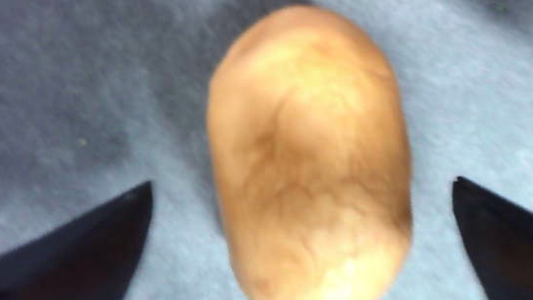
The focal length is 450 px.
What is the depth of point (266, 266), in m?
0.106
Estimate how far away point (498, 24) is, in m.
0.172
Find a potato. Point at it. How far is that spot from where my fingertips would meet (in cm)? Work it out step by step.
Where the fingertips would meet: at (303, 193), depth ≈ 13.3 cm
Potato: at (312, 173), depth ≈ 10.6 cm
Ahead = object depth - fingertip depth = 10.6 - 13.3 = -2.7 cm
Right of the fingertips ≈ 0.2 cm
Down from the fingertips ≈ -1.0 cm
Distance = √(ahead² + right² + down²) = √((-2.7)² + 0.2² + (-1.0)²) = 2.9 cm
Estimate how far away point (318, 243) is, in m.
0.103
